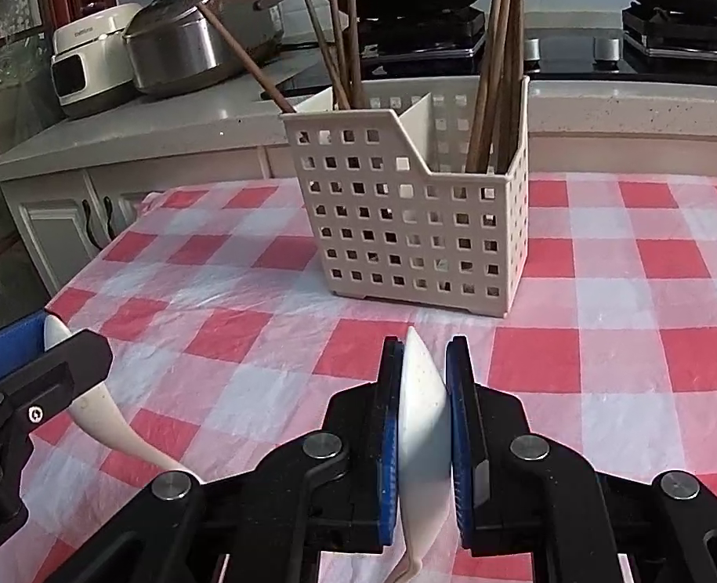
**Question:** Is it the case that the surface at (670,342) is closer to the camera than the surface at (77,231)?
A. No B. Yes
**Answer:** B.

**Question:** In this image, is the surface at (393,69) over 30 centimetres away from the camera?
A. No B. Yes
**Answer:** B.

**Question:** Compared with the surface at (123,282), is the surface at (236,357) farther from the camera?
A. No B. Yes
**Answer:** A.

**Question:** distance camera the surface at (461,45)
A. 62.6 centimetres B. 115.0 centimetres
**Answer:** A.

**Question:** For the log: distance between the surface at (393,69) and the surface at (236,357)?
A. 27.6 centimetres B. 46.8 centimetres
**Answer:** B.

